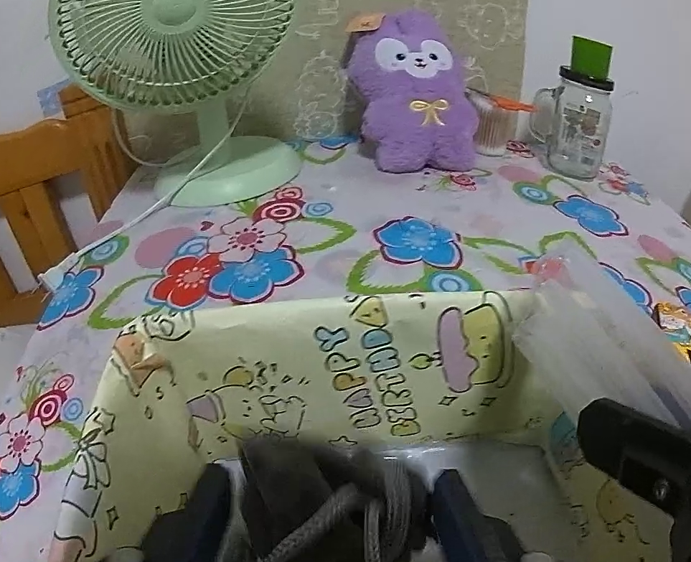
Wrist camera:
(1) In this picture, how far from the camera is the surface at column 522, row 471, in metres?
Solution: 0.187 metres
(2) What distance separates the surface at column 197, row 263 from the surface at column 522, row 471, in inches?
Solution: 11.4 inches
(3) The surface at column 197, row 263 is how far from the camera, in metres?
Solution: 0.356 metres
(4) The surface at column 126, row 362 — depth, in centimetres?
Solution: 13.9 centimetres
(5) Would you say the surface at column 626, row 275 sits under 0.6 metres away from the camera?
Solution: yep
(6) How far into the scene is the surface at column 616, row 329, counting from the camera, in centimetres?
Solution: 11.0 centimetres
